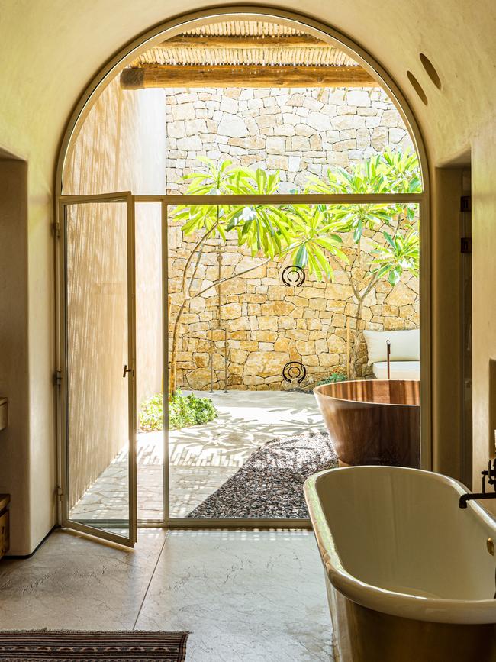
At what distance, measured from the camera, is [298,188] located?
434 centimetres

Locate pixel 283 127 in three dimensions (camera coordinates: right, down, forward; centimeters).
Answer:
(27, -158, 504)

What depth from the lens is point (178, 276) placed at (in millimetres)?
4004

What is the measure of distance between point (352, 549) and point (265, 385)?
1.32m

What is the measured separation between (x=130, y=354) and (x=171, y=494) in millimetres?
1022

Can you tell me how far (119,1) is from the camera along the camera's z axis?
3.41 m

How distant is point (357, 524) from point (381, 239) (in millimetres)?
1813

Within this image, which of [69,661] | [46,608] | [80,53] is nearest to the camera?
[69,661]

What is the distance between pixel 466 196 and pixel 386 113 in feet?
5.45

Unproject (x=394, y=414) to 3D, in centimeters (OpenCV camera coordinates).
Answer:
(89, 51, 396)

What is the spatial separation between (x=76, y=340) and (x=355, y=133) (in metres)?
2.57

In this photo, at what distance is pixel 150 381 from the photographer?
14.3 ft

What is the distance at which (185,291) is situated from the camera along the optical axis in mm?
4020

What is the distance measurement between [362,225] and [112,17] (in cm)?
186

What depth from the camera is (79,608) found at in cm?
292

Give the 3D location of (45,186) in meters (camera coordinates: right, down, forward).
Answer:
(-1.17, -0.83, 3.76)

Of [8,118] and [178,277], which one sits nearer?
[8,118]

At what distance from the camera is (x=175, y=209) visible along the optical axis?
402 centimetres

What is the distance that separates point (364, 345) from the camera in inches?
159

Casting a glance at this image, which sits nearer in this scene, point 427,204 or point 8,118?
point 8,118

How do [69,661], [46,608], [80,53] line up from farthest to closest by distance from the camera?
[80,53]
[46,608]
[69,661]

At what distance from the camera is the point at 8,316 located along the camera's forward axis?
3.47 metres
